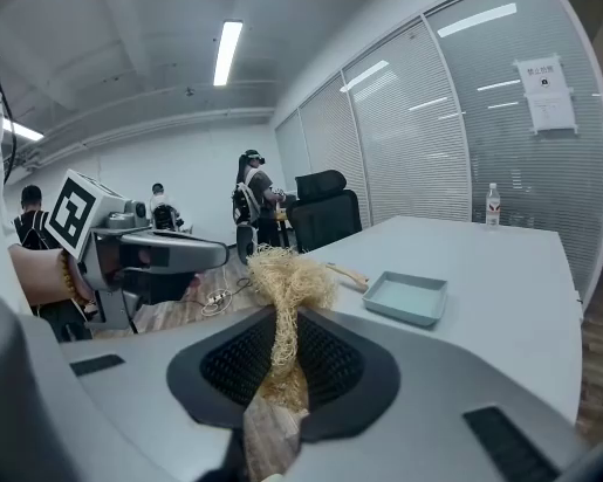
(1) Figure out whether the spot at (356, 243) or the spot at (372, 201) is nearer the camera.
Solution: spot at (356, 243)
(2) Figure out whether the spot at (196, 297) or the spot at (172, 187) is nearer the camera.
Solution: spot at (196, 297)
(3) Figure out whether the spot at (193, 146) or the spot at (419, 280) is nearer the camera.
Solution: spot at (419, 280)
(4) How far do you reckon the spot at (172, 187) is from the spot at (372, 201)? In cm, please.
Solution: 319
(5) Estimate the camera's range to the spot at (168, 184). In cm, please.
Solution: 255
